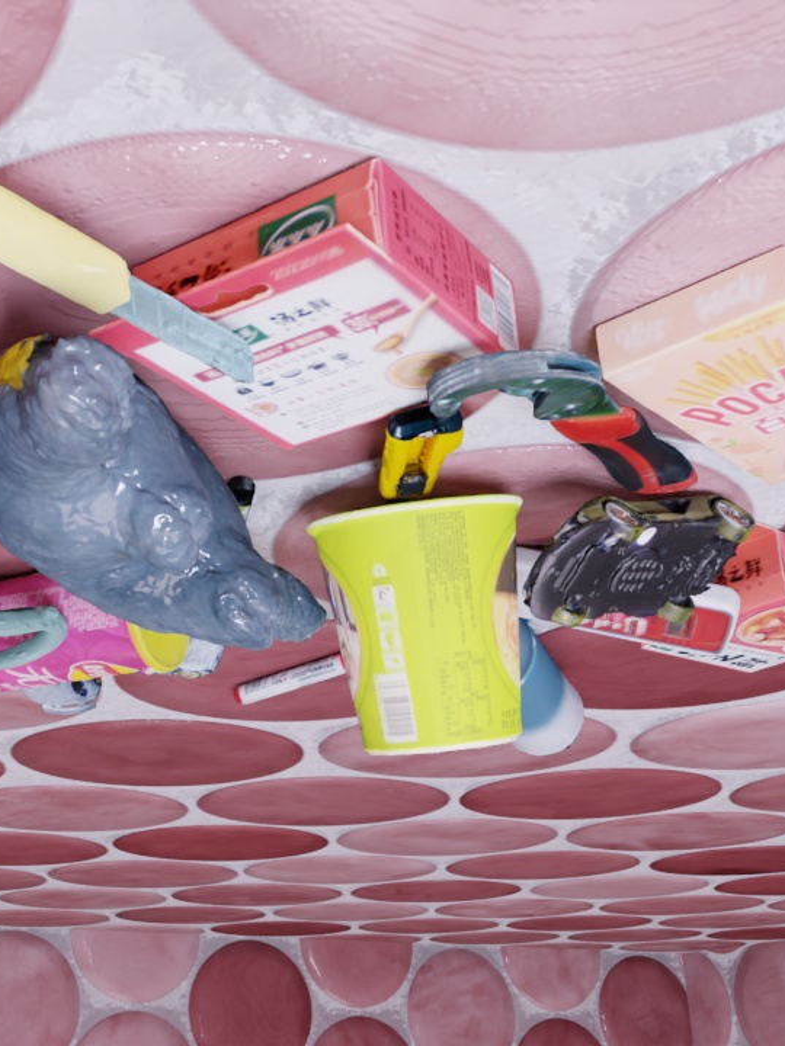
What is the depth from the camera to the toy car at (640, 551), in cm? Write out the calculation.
Opposite edges: (526, 603), (753, 519)
True size across the line of sight ≈ 12.4 cm
Apparent size = √((753 - 526)² + (603 - 519)²) = 242 px
Focal length ≈ 1330 px
Depth = focal length × true size / apparent size = 1330 × 12.4 / 242 = 68.1 cm
